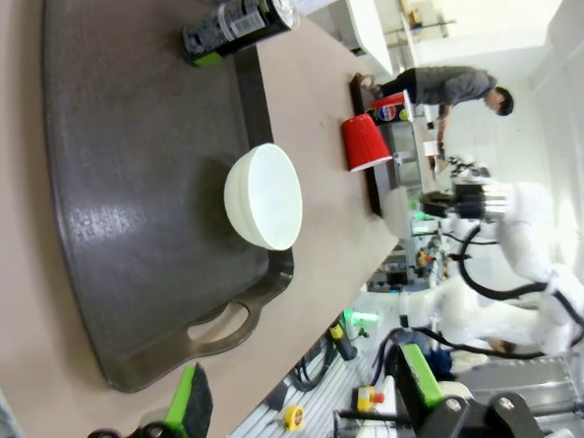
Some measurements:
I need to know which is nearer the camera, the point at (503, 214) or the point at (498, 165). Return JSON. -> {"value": "point at (503, 214)"}
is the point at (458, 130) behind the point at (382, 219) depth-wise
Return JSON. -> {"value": true}
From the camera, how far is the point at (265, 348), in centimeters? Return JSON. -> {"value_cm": 42.0}
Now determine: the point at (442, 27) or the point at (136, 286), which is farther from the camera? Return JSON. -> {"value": "point at (442, 27)"}
